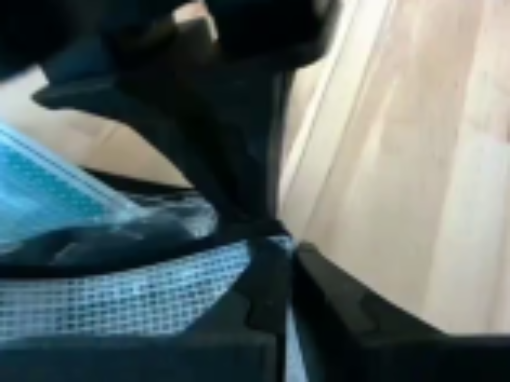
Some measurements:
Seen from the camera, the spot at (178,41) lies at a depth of 93 mm.
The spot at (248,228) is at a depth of 142 mm.
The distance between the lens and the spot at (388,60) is 232 mm.
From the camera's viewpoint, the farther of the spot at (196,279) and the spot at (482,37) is the spot at (482,37).
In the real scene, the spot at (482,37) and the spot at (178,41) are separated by 248 mm, point to point.
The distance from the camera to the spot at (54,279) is 154 mm.
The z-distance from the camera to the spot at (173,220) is 173 mm.
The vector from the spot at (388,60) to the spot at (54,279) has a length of 217 mm.
